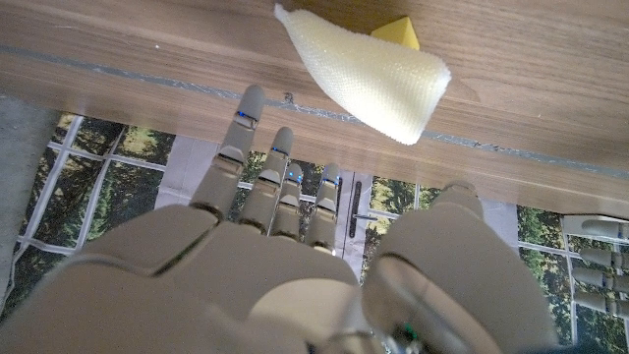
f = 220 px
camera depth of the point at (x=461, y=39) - 0.139m
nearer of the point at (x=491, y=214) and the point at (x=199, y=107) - The point at (x=199, y=107)
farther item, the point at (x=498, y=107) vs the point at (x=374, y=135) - The point at (x=374, y=135)
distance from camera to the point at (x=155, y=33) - 0.188m
